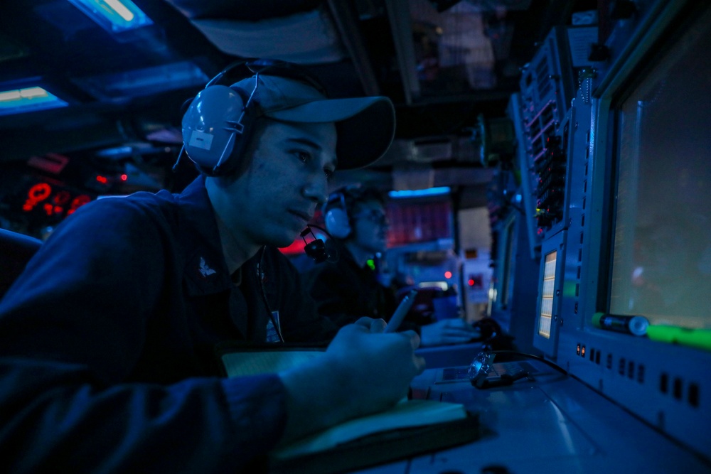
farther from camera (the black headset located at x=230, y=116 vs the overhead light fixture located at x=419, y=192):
overhead light fixture
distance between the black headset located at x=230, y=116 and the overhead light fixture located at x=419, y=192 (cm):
271
